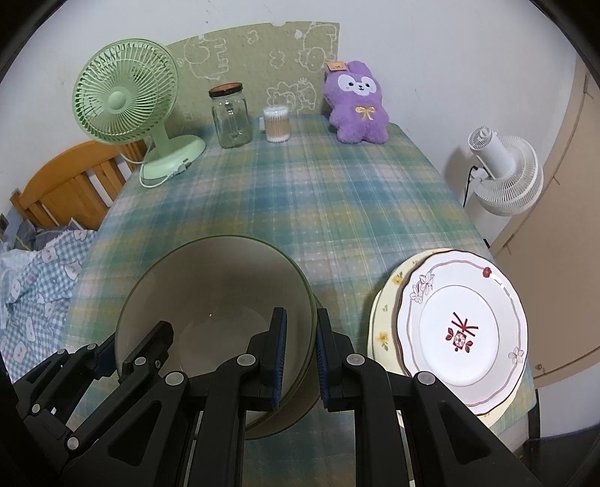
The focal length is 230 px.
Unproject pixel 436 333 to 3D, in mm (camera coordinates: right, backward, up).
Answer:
(139, -193, -77)

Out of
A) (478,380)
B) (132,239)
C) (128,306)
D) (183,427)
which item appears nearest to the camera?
(183,427)

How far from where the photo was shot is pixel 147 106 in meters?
0.27

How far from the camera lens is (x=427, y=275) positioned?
207 millimetres

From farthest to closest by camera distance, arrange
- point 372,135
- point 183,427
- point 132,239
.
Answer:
point 372,135 > point 132,239 > point 183,427

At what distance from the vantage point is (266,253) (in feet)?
0.47

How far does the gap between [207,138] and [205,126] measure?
0.208 ft

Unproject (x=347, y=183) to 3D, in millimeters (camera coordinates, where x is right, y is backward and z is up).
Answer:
(81, -366, 122)

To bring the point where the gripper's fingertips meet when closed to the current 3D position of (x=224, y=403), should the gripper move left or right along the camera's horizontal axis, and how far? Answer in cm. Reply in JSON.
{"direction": "left", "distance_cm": 2.3}

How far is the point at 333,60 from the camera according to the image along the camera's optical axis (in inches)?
15.82

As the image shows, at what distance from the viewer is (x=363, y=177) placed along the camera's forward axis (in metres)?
0.38

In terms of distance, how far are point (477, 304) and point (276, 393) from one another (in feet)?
0.83

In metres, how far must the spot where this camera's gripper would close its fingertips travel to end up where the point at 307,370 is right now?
0.04

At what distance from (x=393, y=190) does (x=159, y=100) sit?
0.43 meters

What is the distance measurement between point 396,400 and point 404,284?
154 millimetres

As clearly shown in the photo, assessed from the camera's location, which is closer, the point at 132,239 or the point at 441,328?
the point at 441,328

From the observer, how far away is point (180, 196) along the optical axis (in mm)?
367

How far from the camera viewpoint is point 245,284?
160 millimetres

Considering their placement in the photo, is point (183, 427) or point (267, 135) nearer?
point (183, 427)

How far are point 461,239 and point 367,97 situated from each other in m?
0.34

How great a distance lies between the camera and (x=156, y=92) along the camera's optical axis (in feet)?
0.83

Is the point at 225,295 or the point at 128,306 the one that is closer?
the point at 128,306

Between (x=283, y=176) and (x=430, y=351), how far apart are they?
338 mm

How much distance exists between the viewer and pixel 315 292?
257 millimetres

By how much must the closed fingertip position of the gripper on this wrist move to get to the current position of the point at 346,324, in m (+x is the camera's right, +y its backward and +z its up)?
(0.049, -0.103, -0.035)

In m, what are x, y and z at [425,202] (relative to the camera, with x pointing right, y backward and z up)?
(0.213, -0.339, 0.090)

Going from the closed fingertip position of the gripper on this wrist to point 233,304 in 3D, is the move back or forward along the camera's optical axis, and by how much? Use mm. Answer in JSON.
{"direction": "forward", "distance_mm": 37}
